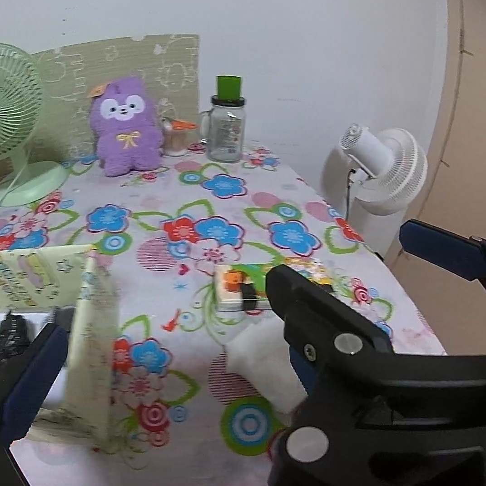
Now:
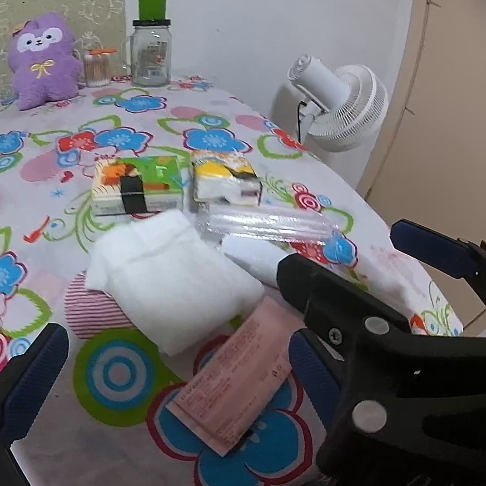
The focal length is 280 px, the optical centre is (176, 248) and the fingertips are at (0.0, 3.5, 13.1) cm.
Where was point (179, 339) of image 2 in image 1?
[292, 404]
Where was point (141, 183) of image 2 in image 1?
[254, 291]
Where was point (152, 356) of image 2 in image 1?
[269, 413]
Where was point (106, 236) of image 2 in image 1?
[239, 336]
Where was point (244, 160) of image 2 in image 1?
[323, 268]
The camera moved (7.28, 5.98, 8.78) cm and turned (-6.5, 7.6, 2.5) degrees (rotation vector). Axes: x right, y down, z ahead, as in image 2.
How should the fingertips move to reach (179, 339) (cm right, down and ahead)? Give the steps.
Match in image 1: (292, 404)
Lens distortion: too large to triangulate
Depth ≈ 14.0 cm
Right of the camera ≈ 0.1 cm
Down from the camera ≈ 4.7 cm
From the fingertips = (right, down, depth) − fingertips = (0.1, 4.7, 14.0) − (0.0, 3.5, 13.1) = (0.1, 1.2, 0.9) cm
Would the fingertips close on that exact spot? maybe
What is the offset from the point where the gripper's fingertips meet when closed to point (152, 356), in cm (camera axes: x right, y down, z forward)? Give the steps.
Match in image 1: (269, 413)
Lens distortion: too large to triangulate
Depth ≈ 14.6 cm
Right of the camera ≈ -1.3 cm
Down from the camera ≈ 6.0 cm
From the fingertips = (right, down, depth) − fingertips = (-1.3, 6.0, 14.6) − (0.0, 3.5, 13.1) = (-1.3, 2.5, 1.5) cm
Would the fingertips close on that exact spot? no
